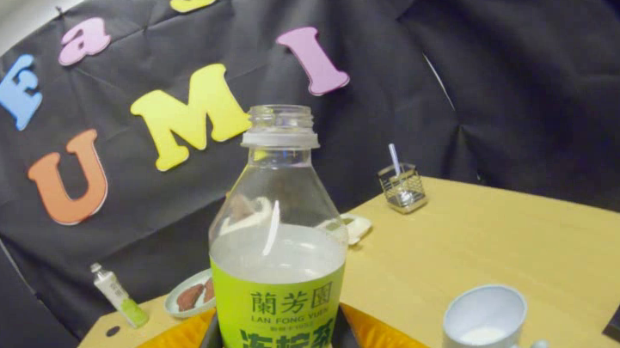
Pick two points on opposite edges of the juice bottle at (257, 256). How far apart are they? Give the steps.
Real span ≈ 5.5 cm
Edge pixels: (210, 256), (345, 256)
Apparent span = 345 - 210 = 135 px
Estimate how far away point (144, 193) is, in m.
0.784
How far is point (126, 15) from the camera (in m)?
0.694
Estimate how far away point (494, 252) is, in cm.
31.2
